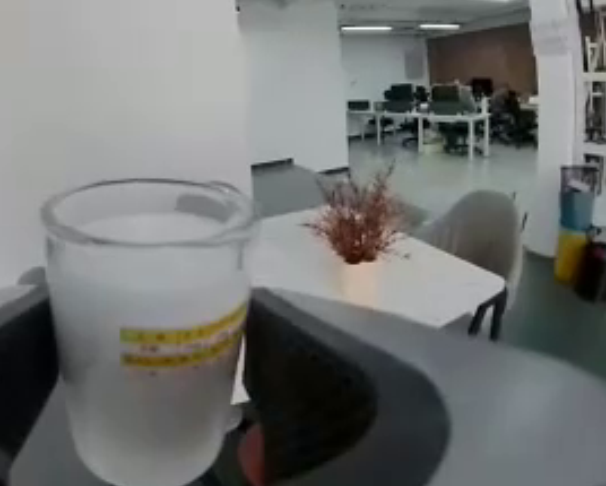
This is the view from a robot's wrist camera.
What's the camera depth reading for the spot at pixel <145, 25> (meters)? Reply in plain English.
Looks like 1.40 meters.
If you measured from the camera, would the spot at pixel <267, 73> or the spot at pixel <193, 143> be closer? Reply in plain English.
The spot at pixel <193, 143> is closer to the camera.
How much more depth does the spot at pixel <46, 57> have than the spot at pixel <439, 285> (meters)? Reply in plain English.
Estimated 0.28 meters.
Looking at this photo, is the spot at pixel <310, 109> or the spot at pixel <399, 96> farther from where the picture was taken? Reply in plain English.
It would be the spot at pixel <399, 96>.
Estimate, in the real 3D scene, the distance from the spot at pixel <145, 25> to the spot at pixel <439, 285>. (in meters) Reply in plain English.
Just about 1.70 meters.
